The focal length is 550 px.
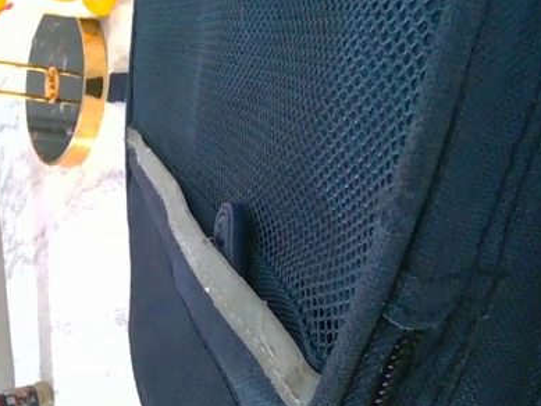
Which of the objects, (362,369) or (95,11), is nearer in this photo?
(362,369)

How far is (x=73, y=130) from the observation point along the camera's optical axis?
0.488 metres

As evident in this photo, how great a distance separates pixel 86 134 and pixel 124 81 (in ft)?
0.227

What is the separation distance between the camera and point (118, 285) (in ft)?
1.500

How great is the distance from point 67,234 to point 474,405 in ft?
1.669

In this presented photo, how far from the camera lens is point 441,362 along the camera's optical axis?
8.9 centimetres

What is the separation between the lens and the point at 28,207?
62.7 centimetres

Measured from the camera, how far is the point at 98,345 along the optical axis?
0.489 meters

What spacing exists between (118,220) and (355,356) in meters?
0.406

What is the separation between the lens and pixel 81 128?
1.587 feet

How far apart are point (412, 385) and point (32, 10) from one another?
0.453 meters

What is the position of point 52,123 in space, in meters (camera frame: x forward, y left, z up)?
(0.523, 0.211, 0.077)

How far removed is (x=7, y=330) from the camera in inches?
28.86

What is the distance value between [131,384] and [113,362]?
34mm

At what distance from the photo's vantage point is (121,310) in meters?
0.455

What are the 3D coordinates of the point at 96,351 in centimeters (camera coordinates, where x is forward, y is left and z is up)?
(48.8, 16.0, -13.6)

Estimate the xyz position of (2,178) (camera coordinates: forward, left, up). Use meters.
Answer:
(0.705, 0.355, 0.032)

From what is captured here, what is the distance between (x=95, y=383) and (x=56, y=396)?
0.345ft

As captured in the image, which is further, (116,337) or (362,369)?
(116,337)

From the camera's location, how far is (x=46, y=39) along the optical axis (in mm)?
531
